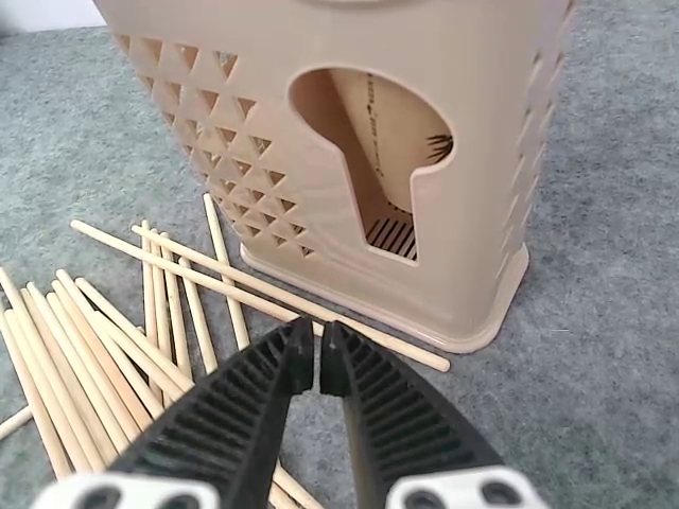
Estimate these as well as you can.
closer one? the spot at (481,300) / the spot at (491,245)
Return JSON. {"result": "spot at (491,245)"}
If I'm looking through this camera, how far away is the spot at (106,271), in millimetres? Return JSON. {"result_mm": 275}
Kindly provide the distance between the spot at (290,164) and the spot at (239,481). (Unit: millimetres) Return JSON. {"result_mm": 109}
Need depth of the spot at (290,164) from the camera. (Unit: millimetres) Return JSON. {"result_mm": 164}
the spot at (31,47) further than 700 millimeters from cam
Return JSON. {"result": false}
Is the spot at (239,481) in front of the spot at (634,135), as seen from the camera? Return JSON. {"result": true}
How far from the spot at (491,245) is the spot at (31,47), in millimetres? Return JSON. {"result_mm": 545}
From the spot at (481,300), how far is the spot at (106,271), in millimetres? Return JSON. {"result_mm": 210}
